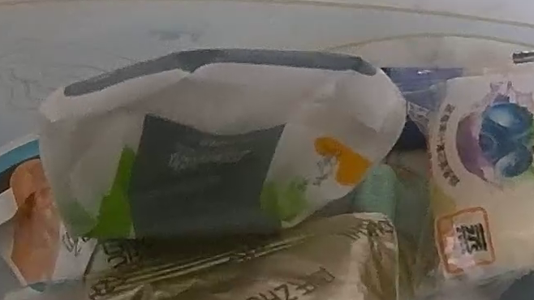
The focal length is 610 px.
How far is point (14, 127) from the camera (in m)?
0.280
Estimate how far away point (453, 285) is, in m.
0.197
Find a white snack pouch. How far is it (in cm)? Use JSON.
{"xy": [213, 141], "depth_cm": 16.1}
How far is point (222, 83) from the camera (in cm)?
15.5
